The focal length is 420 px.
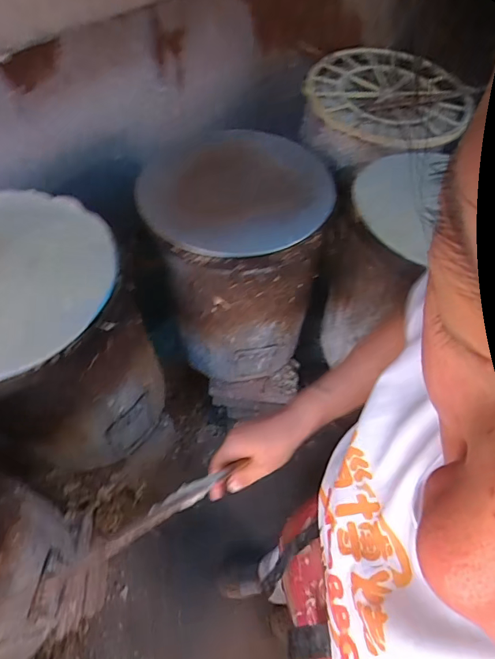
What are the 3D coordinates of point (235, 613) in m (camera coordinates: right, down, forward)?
(-0.035, 0.797, 1.188)

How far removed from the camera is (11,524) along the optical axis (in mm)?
635

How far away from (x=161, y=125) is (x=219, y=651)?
1430mm

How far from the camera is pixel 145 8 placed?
0.939 metres

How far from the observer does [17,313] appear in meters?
0.641

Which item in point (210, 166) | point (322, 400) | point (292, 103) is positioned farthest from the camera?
point (292, 103)

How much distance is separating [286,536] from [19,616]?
1.549 ft

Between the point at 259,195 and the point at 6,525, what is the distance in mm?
690

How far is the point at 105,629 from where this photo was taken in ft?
3.785

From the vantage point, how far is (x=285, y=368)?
1.172 meters

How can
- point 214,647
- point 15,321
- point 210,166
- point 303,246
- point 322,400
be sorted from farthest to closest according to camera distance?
point 214,647 > point 210,166 > point 303,246 > point 15,321 > point 322,400

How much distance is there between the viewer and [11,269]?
66.2cm

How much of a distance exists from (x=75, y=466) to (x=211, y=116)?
1011 mm

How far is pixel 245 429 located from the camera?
1.574 feet

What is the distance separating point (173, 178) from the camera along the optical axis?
2.718 feet

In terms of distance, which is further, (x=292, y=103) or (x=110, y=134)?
(x=292, y=103)

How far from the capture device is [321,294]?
53.72 inches

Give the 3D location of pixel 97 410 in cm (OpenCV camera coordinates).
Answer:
(-28.8, 15.5, 81.2)

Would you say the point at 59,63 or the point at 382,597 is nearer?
the point at 382,597

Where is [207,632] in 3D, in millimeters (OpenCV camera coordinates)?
(-110, 833, 1161)

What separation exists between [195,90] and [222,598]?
1.389 meters

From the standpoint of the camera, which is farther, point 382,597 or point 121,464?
point 121,464

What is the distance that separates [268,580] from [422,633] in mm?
526
